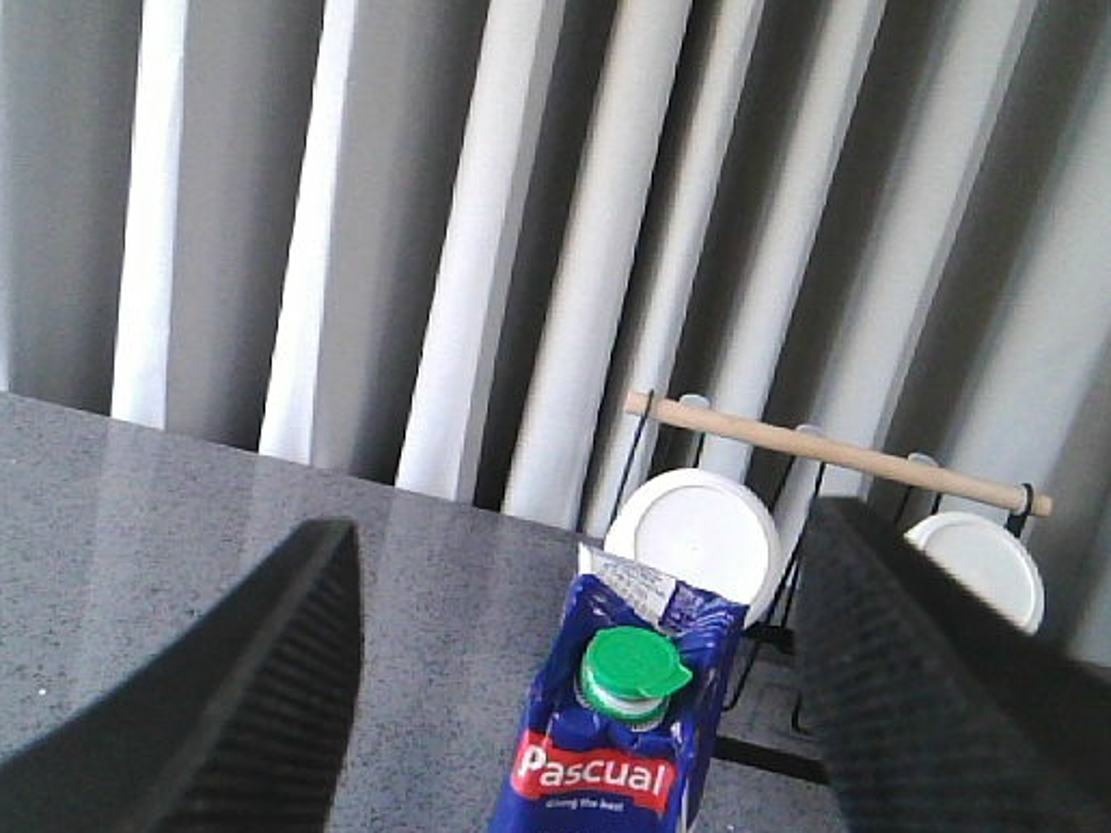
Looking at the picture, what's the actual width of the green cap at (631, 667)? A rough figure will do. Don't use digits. Three centimetres
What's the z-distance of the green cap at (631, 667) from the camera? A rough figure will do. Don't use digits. Thirty-four centimetres
